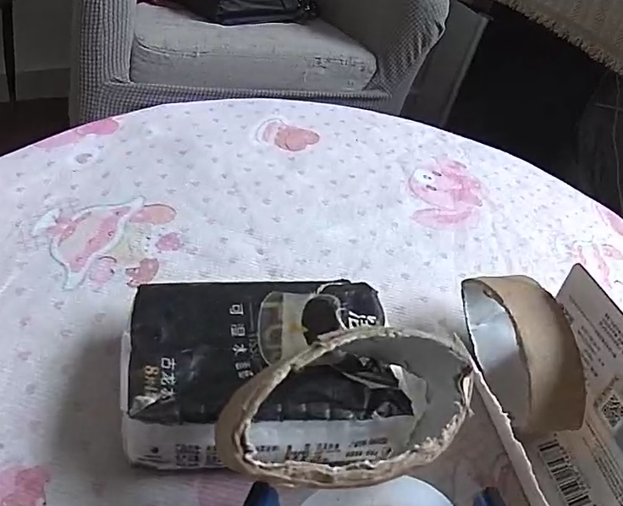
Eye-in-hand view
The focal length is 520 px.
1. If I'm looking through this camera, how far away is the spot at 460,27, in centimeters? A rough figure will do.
142 centimeters.
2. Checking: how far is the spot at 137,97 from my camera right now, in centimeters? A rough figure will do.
Roughly 89 centimeters from the viewpoint.
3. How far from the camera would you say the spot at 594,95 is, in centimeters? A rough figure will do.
The spot at 594,95 sits about 149 centimeters away.
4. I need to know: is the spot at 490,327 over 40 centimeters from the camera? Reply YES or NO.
NO
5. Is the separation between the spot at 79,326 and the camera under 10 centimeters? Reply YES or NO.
NO
